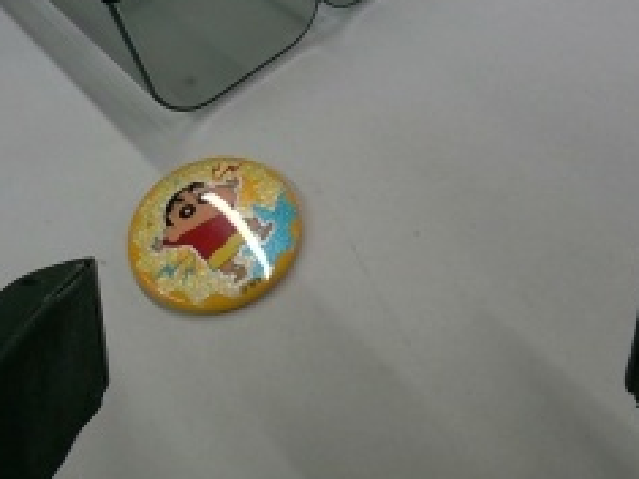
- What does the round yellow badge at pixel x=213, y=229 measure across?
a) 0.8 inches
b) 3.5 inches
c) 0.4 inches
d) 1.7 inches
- d
